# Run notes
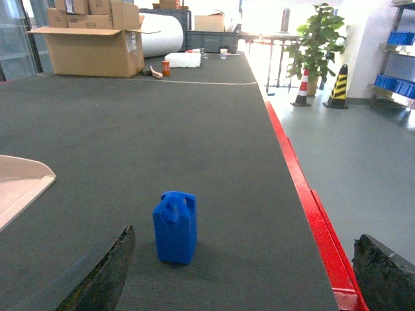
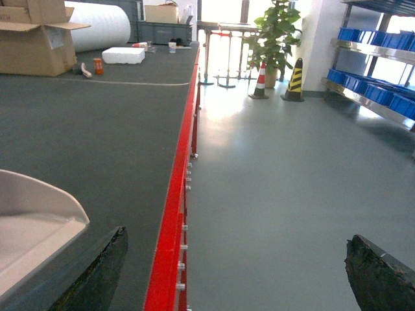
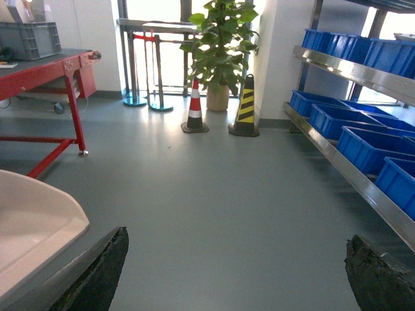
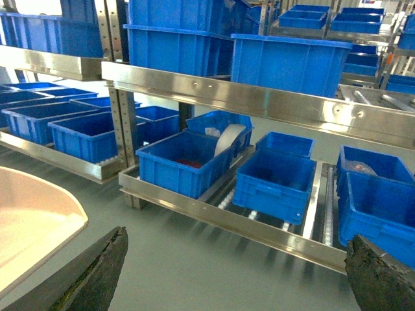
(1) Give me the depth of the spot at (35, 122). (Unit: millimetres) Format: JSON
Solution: {"value_mm": 1558}
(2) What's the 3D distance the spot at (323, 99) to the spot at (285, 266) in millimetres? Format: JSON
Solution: {"value_mm": 933}
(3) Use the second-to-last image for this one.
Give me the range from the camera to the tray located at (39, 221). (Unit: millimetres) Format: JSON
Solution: {"value_mm": 275}
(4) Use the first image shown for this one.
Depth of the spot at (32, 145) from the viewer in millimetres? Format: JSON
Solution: {"value_mm": 660}
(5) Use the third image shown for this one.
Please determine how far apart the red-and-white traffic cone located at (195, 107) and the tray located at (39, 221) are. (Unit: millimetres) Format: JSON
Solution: {"value_mm": 2601}
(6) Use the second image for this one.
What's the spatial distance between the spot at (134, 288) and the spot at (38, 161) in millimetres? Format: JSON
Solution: {"value_mm": 479}
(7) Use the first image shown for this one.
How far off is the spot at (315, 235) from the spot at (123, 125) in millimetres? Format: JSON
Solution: {"value_mm": 639}
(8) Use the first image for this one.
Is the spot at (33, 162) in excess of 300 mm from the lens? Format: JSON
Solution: {"value": true}
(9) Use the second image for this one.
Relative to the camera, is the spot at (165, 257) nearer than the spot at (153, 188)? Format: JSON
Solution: {"value": true}
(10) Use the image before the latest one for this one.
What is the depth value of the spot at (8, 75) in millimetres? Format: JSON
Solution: {"value_mm": 1353}
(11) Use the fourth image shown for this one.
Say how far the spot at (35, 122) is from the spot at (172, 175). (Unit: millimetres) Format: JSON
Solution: {"value_mm": 999}
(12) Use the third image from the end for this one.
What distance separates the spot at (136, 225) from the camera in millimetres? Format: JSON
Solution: {"value_mm": 482}
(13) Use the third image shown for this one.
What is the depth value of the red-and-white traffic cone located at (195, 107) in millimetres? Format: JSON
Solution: {"value_mm": 2795}
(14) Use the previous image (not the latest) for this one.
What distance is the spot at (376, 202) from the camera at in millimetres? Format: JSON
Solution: {"value_mm": 1400}
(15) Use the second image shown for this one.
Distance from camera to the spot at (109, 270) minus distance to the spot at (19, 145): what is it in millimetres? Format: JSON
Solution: {"value_mm": -638}
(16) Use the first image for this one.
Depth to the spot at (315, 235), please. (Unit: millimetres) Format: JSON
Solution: {"value_mm": 400}
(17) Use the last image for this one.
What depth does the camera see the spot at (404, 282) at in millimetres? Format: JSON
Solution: {"value_mm": 71}
